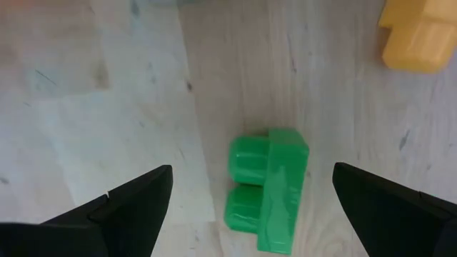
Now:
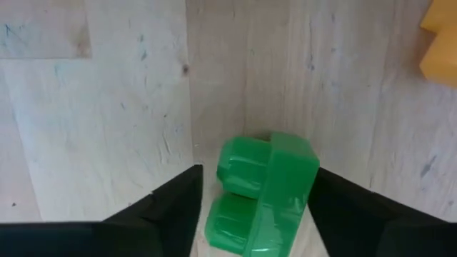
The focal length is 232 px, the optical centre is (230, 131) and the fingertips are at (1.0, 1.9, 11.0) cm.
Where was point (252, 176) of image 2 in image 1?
[257, 167]
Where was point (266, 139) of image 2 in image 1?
[264, 134]
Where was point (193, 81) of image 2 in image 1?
[197, 95]
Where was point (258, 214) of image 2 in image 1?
[265, 198]
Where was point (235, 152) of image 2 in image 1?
[240, 149]
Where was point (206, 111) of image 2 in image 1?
[210, 118]
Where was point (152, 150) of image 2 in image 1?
[169, 157]
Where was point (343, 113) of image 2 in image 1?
[327, 104]
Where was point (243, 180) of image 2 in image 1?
[250, 171]
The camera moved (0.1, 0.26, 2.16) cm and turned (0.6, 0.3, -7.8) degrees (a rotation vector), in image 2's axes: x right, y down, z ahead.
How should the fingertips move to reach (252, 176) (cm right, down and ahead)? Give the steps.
Same point in image 1: (257, 167)
Lens distortion: small
Corrected for the turn = (257, 167) rotated by (-0.6, -0.3, 7.8) degrees = (251, 173)
Shift in y = 173 - 176 = -3 px, too small to triangulate
Depth: about 9.2 cm
Right of the camera = (x - centre x) * depth / focal length = (252 - 230) * 9.2 / 232 = 0.9 cm
Down from the camera = (y - centre y) * depth / focal length = (176 - 131) * 9.2 / 232 = 1.8 cm
Offset = (right, down, depth) - fingertips = (0.9, 1.8, 9.2) - (1.0, 1.9, 11.0) = (-0.1, -0.1, -1.8) cm
Between the fingers? yes
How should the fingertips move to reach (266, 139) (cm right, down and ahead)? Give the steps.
Same point in image 1: (264, 134)
Lens distortion: small
Corrected for the turn = (264, 134) rotated by (-0.6, -0.3, 7.8) degrees = (262, 141)
Shift in x = 262 - 266 = -4 px, too small to triangulate
Depth: about 11.9 cm
Right of the camera = (x - centre x) * depth / focal length = (266 - 230) * 11.9 / 232 = 1.8 cm
Down from the camera = (y - centre y) * depth / focal length = (139 - 131) * 11.9 / 232 = 0.4 cm
Offset = (right, down, depth) - fingertips = (1.8, 0.4, 11.9) - (1.0, 1.9, 11.0) = (0.8, -1.5, 0.9) cm
Between the fingers? maybe
